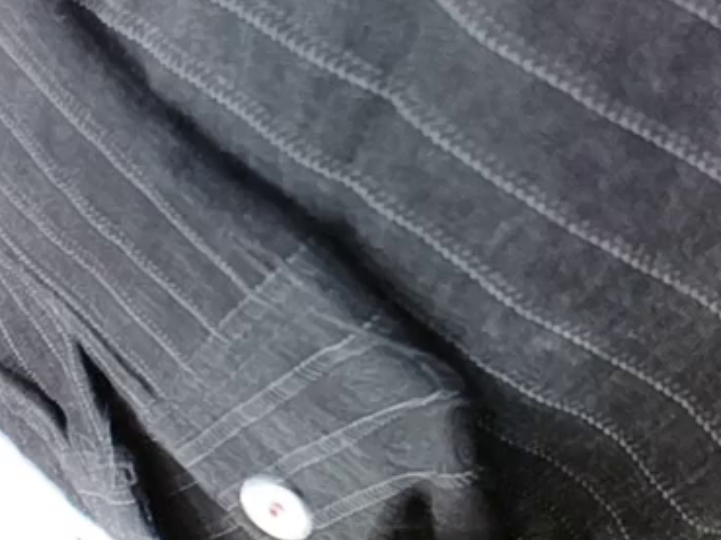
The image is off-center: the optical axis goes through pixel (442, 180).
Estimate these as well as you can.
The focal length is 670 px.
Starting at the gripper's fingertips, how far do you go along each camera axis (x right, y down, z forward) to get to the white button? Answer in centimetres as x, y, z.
(-3.4, 1.2, 2.3)
